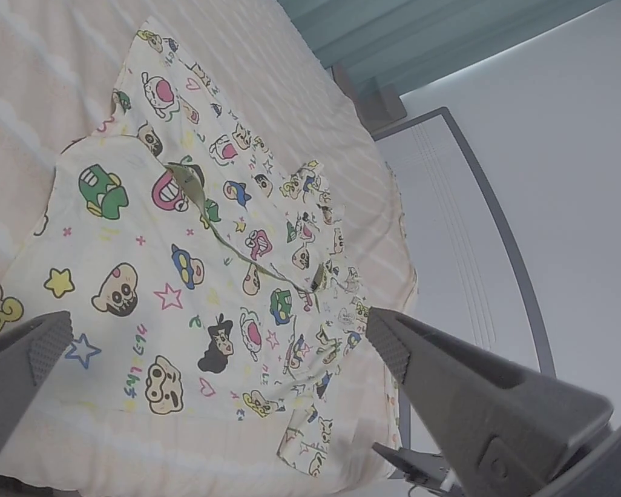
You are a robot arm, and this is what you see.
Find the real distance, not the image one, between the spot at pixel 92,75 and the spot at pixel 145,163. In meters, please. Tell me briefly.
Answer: Close to 0.11 m.
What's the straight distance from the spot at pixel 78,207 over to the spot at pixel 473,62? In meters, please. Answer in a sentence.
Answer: I get 2.04 m.
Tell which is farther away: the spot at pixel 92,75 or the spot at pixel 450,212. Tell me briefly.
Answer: the spot at pixel 450,212
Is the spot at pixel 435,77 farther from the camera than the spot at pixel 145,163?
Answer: Yep.
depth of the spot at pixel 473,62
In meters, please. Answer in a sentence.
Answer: It's roughly 1.57 m from the lens.
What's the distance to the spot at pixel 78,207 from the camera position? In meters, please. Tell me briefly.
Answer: Around 0.19 m.
